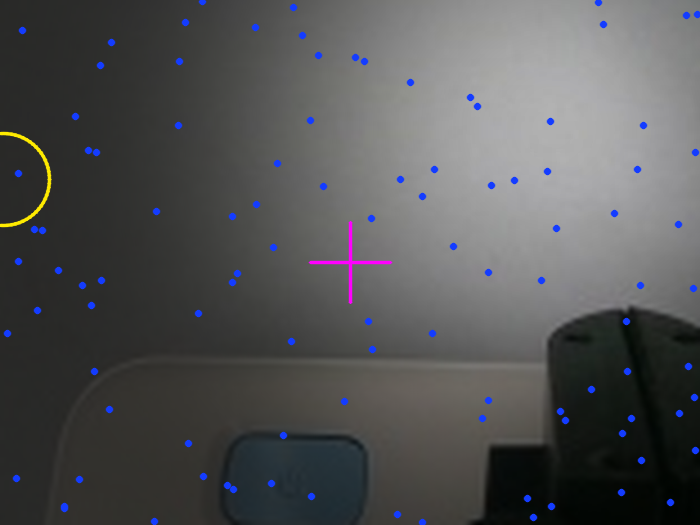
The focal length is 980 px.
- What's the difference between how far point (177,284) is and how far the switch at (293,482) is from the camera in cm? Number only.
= 4.6
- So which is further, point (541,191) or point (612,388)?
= point (541,191)
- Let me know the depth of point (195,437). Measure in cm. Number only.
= 12.4
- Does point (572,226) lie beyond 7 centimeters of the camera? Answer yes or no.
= Yes.
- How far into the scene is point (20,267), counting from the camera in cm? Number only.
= 17.4
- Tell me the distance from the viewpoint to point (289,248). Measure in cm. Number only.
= 16.0
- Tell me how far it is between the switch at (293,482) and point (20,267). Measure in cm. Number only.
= 7.7
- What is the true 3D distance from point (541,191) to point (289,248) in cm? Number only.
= 4.1
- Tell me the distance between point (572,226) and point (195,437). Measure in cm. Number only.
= 6.3
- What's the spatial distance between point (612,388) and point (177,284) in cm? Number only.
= 9.4
